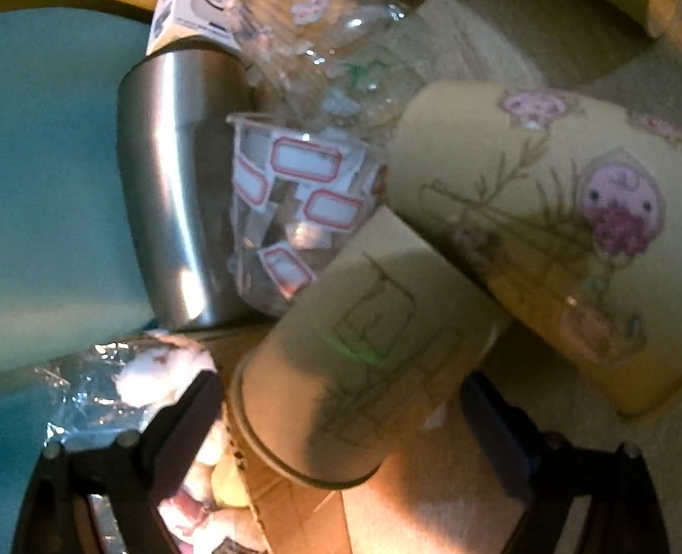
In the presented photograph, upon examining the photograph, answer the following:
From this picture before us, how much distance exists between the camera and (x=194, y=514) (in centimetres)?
11.8

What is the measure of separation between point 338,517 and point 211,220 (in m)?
0.175

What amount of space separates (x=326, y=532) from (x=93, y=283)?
188 millimetres

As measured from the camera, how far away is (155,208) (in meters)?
0.124

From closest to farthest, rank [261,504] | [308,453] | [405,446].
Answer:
[308,453]
[261,504]
[405,446]

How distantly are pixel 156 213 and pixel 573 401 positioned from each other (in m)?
0.193

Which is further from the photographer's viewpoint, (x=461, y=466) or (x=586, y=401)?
(x=461, y=466)

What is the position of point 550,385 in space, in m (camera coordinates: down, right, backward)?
(0.040, 0.079, -0.092)

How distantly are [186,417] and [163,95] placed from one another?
0.453 feet

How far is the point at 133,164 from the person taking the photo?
0.123m

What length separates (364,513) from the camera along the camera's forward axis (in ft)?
0.494

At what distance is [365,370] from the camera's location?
7.4cm

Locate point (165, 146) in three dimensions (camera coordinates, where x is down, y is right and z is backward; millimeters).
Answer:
(-60, -79, -115)

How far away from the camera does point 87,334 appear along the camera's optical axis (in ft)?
0.401

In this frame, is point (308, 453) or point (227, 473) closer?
point (308, 453)

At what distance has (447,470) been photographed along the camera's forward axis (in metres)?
0.119

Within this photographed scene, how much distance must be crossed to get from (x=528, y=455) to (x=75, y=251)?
0.678ft

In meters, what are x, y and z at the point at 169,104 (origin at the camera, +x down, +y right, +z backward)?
(-0.081, -0.079, -0.112)

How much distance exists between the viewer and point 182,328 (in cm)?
13.5

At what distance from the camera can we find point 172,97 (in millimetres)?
111

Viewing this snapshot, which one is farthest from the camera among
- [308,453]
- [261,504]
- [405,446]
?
[405,446]

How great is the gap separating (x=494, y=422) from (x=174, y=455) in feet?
0.321

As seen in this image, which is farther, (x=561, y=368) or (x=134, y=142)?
(x=134, y=142)
